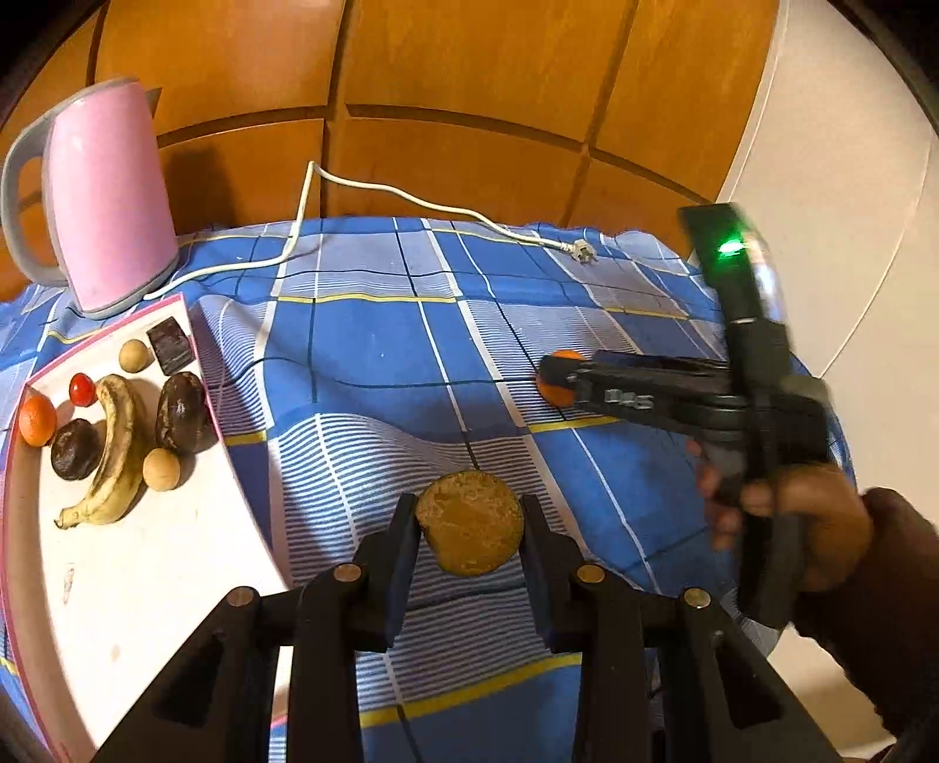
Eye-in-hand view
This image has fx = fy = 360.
### Please state where the loose plug is relative to the camera as three numbers (x, y, z) in millimeters, using axes x right, y down, z forward.
(165, -225, 463)

